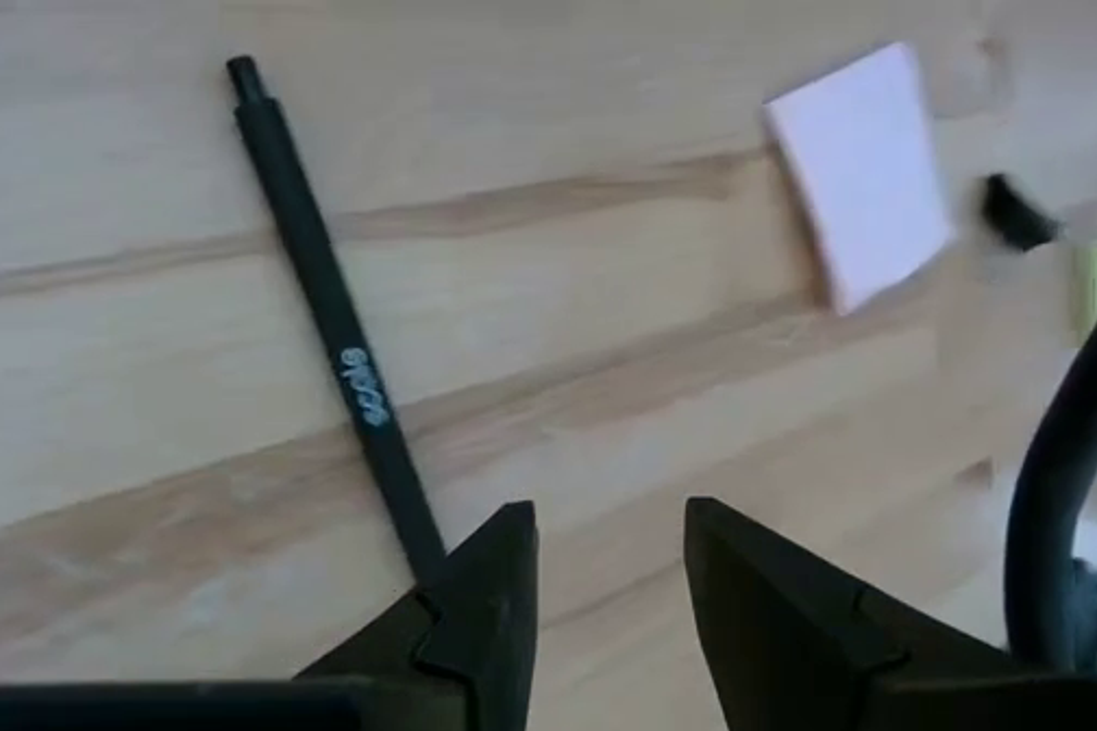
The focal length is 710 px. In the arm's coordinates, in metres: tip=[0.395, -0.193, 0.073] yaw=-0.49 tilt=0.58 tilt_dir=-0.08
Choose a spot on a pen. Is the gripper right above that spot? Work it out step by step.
Pen: at (338, 323)
Going straight down, the gripper lands at: (420, 441)
Gap right in the picture ≈ -0.020 m
Gap up in the picture ≈ 0.029 m
Picture right, in the arm's axes = (cos(yaw), sin(yaw)) = (cos(-0.49), sin(-0.49)) = (0.882, -0.471)
Picture up, in the arm's axes = (-sin(yaw), cos(yaw)) = (0.471, 0.882)
Move = gap right × picture right + gap up × picture up = -0.020 × (0.882, -0.471) + 0.029 × (0.471, 0.882) = (-0.004, 0.035) m
Goal = tip + move = (0.395, -0.193) + (-0.004, 0.035) = (0.391, -0.158) m
Distance to move = √((-0.004)² + 0.035²) = 0.035 m
Lined up (within 0.02 m)? 0.035 ≥ 0.02, so no
